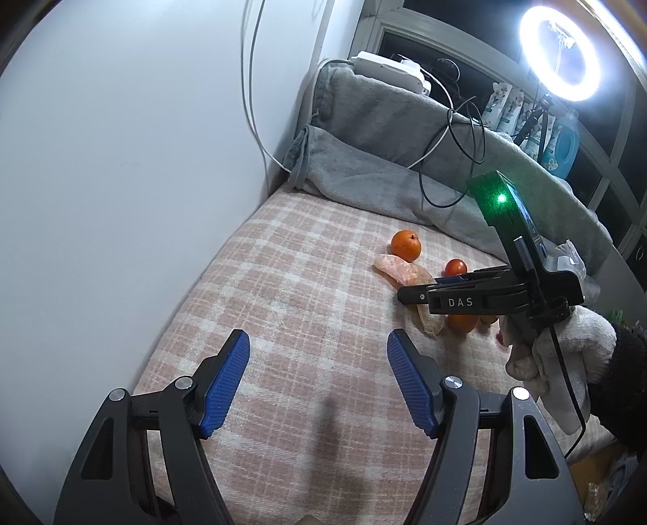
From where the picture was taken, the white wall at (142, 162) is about 11.0 cm away.
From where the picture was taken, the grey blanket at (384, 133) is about 35.6 cm away.
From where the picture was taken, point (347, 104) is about 33.4 cm away.
